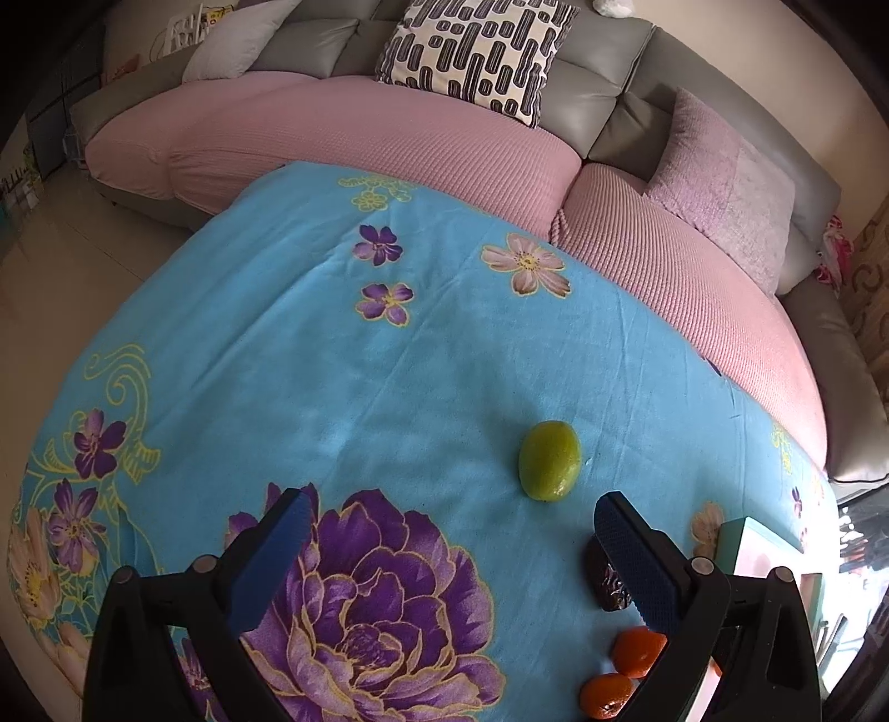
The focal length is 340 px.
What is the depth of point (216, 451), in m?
0.160
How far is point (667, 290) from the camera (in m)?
0.365
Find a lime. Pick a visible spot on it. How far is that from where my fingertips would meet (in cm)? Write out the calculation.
Where the fingertips would meet: at (450, 480), depth ~ 13.1 cm
Lime: at (549, 468), depth ~ 18.7 cm
Forward = object depth - fingertip depth = 18.7 - 13.1 = 5.6 cm
Right of the fingertips ~ 5.7 cm
Down from the fingertips ~ 0.9 cm
Distance = sqrt(forward**2 + right**2 + down**2) = sqrt(5.6**2 + 5.7**2 + 0.9**2) = 8.0 cm
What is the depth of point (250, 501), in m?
0.155
